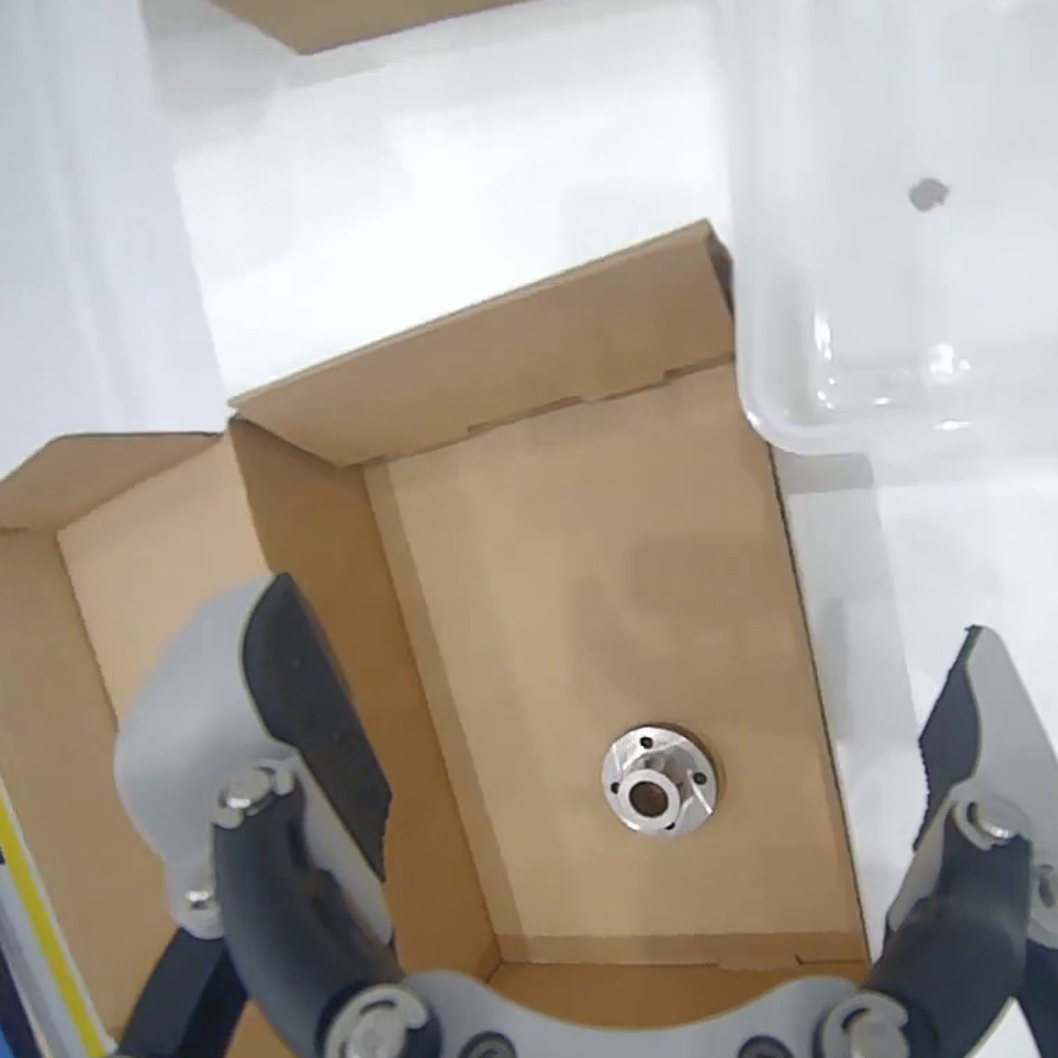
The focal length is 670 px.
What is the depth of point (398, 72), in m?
0.287
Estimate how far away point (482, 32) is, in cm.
27.4
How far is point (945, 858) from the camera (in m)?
0.081
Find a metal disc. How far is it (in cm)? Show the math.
Pixel: (659, 778)
Edges: (659, 727), (659, 836)
Size in pixels = 836 - 727 = 109 px
True size ≈ 4.8 cm
Distance = focal length × true size / size in pixels = 670 × 4.8 / 109 = 29.5 cm
